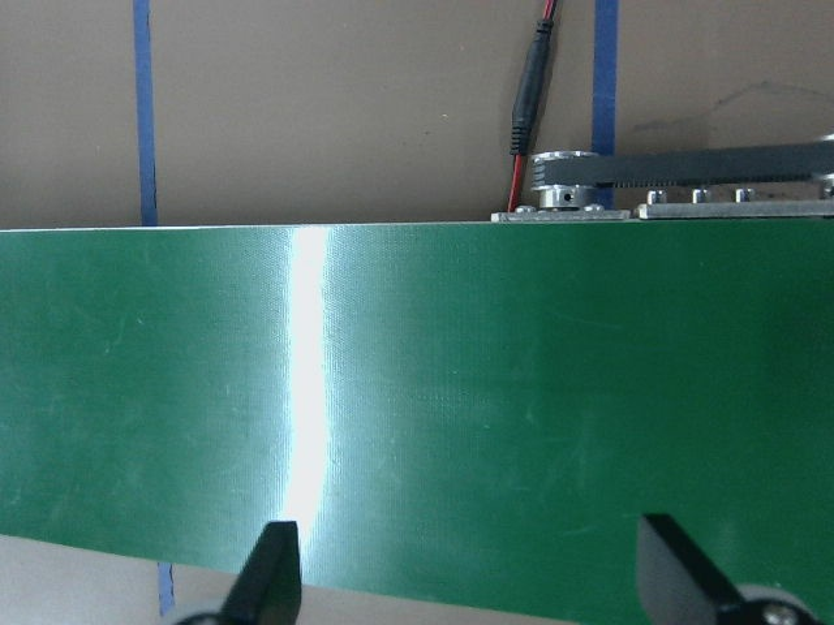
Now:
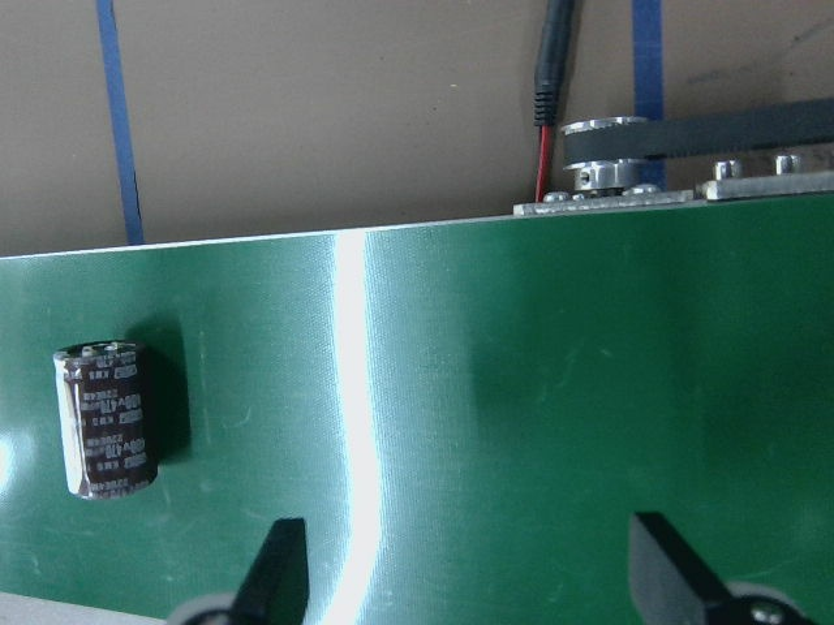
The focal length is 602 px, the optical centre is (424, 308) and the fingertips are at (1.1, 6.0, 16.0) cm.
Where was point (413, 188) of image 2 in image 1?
[405, 196]
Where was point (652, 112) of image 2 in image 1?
[604, 149]
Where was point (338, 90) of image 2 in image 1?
[345, 110]
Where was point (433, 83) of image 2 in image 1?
[427, 112]
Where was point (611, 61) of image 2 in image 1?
[575, 107]
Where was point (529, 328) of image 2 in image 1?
[494, 313]
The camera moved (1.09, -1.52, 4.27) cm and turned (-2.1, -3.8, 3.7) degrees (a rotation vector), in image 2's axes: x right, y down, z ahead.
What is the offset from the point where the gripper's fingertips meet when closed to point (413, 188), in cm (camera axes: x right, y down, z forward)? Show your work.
In image 1: (405, 196)
Lens distortion: small
Without the rotation = (405, 196) rotated by (2.1, 3.8, -3.7) degrees = (437, 173)
Disparity in x = 437 - 413 = 24 px
Pixels from centre = 437 - 424 = 13 px
Depth = (focal length * move right - pixels from centre * move ahead) / disparity = (602 * 1.09 - 13 * 4.27) / 24 = (656.18 - 55.51) / 24 = 600.67 / 24 = 25.0 cm
Right of the camera = (x - centre x) * depth / focal length = (413 - 424) * 25.0 / 602 = -0.5 cm
Down from the camera = (y - centre y) * depth / focal length = (188 - 308) * 25.0 / 602 = -5.0 cm
Offset = (right, down, depth) - fingertips = (-0.5, -5.0, 25.0) - (1.1, 6.0, 16.0) = (-1.6, -11.0, 9.0) cm
Would the fingertips close on that exact spot? no
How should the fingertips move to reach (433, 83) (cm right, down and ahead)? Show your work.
In image 1: (427, 112)
Lens distortion: small
Without the rotation = (427, 112) rotated by (2.1, 3.8, -3.7) degrees = (454, 86)
Disparity in x = 454 - 433 = 21 px
Pixels from centre = 454 - 424 = 30 px
Depth = (focal length * move right - pixels from centre * move ahead) / disparity = (602 * 1.09 - 30 * 4.27) / 21 = (656.18 - 128.1) / 21 = 528.08 / 21 = 25.1 cm
Right of the camera = (x - centre x) * depth / focal length = (433 - 424) * 25.1 / 602 = 0.4 cm
Down from the camera = (y - centre y) * depth / focal length = (83 - 308) * 25.1 / 602 = -9.4 cm
Offset = (right, down, depth) - fingertips = (0.4, -9.4, 25.1) - (1.1, 6.0, 16.0) = (-0.7, -15.4, 9.1) cm
Would the fingertips close on that exact spot? no
